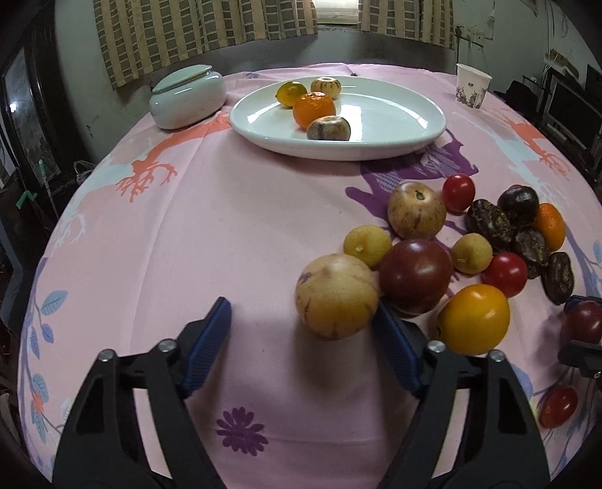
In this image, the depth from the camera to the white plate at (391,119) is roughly 0.25m.
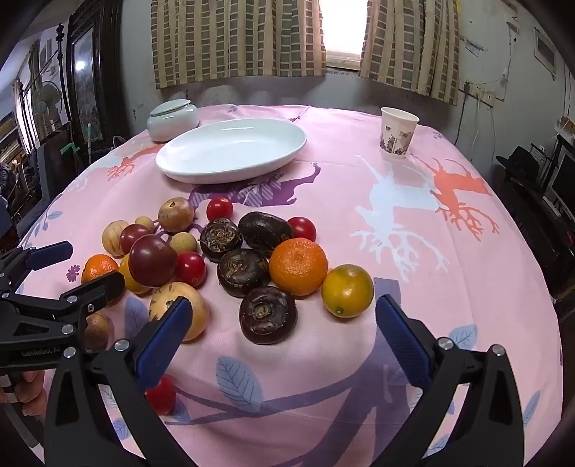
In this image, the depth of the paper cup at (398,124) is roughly 0.30m.
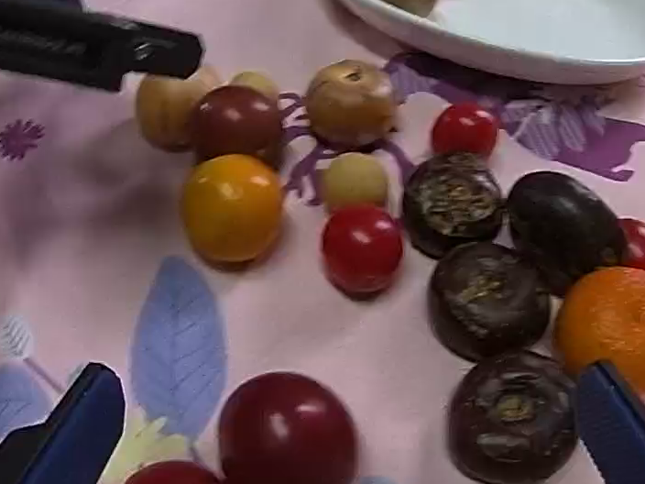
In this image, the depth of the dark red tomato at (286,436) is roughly 0.13m.
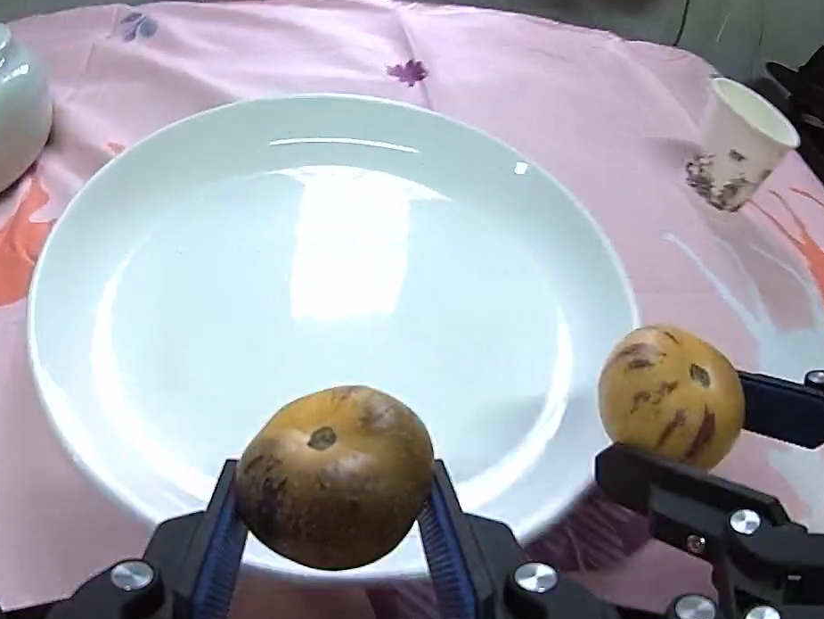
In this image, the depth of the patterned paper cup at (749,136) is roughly 0.25m.
